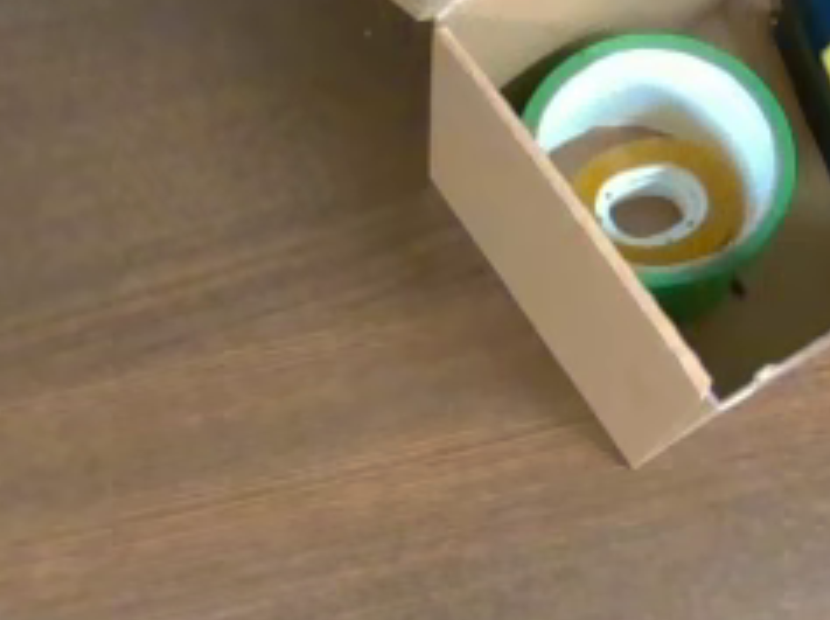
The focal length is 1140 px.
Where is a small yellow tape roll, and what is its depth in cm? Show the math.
Location: (674, 169)
Opposite edges: (638, 142), (698, 261)
Size in the image = √((698 − 638)² + (261 − 142)²) = 133 px
Physical size ≈ 4.8 cm
Depth = focal length × physical size / size in the image = 1140 × 4.8 / 133 = 41.1 cm
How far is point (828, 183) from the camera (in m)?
0.418
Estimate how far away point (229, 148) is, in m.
0.437
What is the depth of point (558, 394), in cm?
41.1
